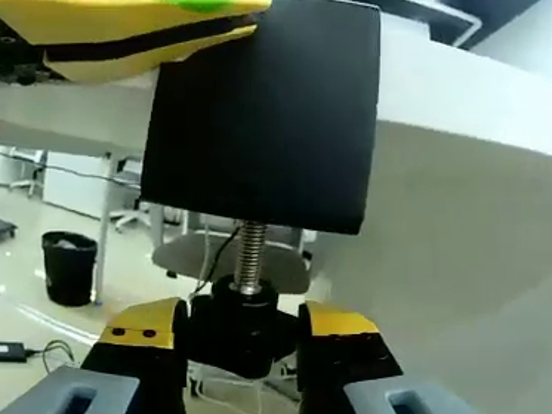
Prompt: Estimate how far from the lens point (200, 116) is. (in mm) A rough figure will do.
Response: 62

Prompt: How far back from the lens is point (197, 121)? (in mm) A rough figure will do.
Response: 62

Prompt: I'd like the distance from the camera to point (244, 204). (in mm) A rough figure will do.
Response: 64

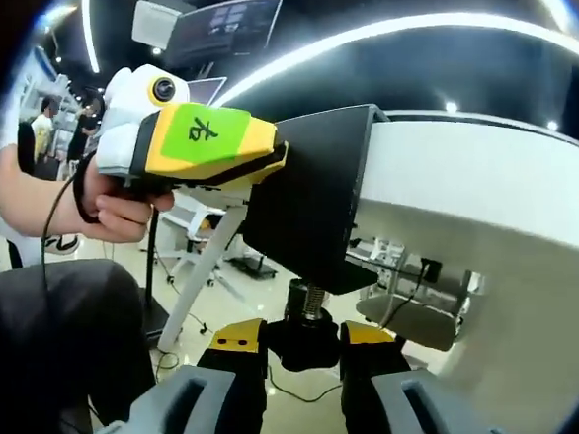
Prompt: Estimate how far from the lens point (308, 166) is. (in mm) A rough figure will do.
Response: 64

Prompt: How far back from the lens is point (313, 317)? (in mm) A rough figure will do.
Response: 89

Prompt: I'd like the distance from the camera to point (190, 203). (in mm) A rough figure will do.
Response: 1363

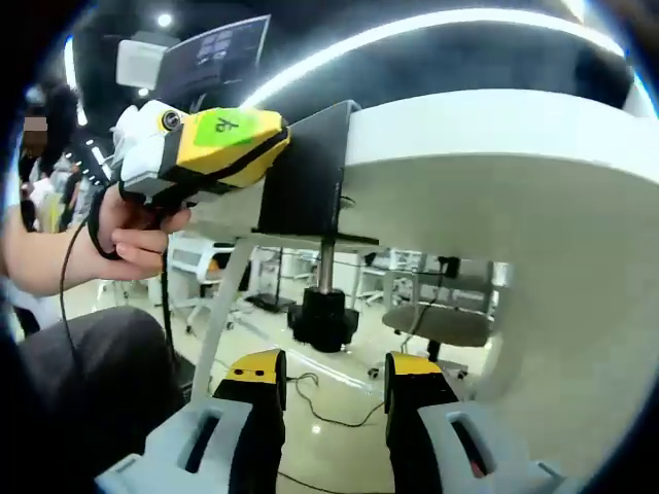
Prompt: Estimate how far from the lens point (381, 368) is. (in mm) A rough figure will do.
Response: 1112

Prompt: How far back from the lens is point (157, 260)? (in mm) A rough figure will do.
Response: 142

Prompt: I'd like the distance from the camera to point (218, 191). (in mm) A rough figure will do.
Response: 118

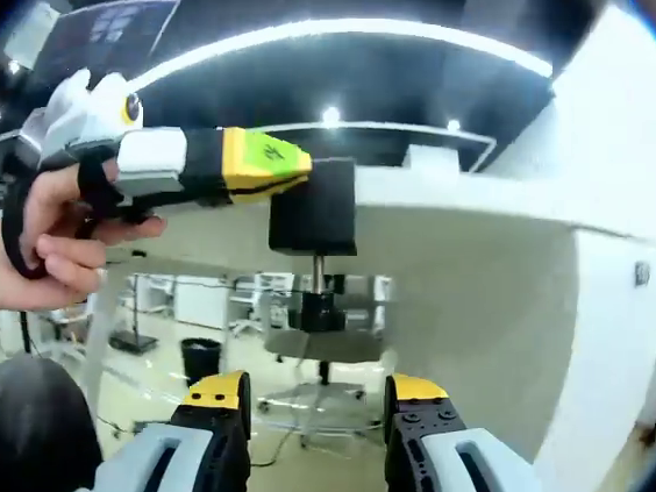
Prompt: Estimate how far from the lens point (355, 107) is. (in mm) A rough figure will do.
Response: 2704

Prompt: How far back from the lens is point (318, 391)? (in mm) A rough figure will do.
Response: 1054

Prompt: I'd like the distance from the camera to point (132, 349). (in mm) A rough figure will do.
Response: 1325

